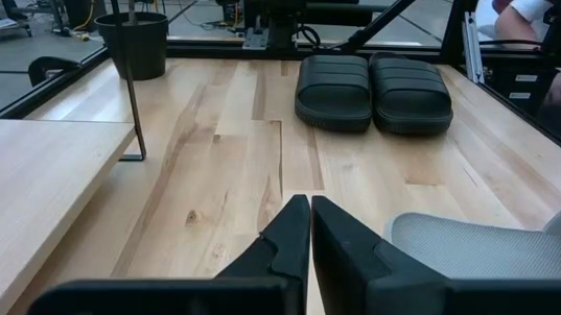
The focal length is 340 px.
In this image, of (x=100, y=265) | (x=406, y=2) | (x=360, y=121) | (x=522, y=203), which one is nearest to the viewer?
(x=100, y=265)

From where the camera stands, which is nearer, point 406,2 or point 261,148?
point 261,148

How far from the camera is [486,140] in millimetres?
422

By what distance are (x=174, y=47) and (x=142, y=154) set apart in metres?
0.369

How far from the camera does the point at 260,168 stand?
0.353m

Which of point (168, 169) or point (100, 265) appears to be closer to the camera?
point (100, 265)

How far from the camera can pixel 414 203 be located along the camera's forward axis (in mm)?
316

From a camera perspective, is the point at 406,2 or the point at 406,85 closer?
the point at 406,85

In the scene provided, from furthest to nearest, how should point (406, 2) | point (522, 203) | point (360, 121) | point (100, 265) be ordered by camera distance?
point (406, 2) → point (360, 121) → point (522, 203) → point (100, 265)

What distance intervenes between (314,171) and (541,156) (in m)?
0.268

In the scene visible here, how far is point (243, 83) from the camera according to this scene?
0.540 m

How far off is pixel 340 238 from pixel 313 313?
0.520ft

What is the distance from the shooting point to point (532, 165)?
14.60 inches

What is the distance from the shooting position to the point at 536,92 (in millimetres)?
689

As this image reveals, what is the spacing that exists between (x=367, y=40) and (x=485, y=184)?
0.439m

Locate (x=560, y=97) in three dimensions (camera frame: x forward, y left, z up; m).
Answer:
(0.673, -0.562, 0.121)

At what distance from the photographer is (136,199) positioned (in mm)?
294

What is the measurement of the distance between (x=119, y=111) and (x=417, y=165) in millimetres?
401

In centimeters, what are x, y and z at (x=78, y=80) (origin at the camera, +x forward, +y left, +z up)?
(55.7, 33.7, 12.8)

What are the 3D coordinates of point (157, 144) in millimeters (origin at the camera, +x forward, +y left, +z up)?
(383, 140, 15)

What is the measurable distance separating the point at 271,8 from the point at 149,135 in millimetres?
398

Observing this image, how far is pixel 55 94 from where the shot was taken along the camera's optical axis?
1.718 ft

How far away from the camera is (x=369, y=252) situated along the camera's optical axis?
2.68 inches
